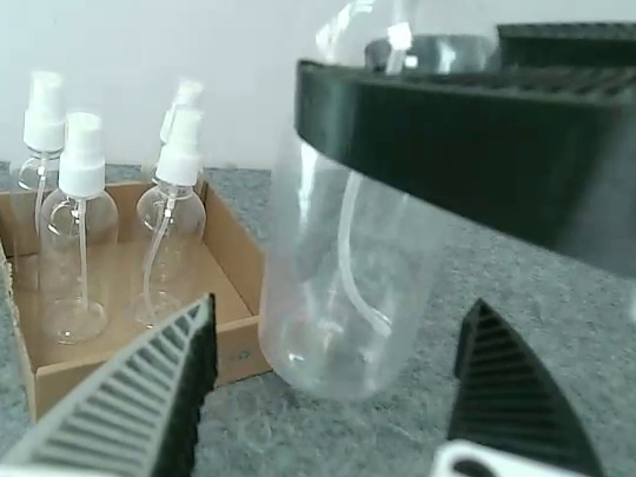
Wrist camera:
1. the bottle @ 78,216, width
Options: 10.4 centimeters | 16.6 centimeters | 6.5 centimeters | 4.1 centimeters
4.1 centimeters
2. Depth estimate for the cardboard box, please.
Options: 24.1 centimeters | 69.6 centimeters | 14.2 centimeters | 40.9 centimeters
40.9 centimeters
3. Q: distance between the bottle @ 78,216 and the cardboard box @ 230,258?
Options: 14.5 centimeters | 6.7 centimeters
14.5 centimeters
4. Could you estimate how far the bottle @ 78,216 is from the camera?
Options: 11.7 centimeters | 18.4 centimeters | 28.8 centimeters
28.8 centimeters
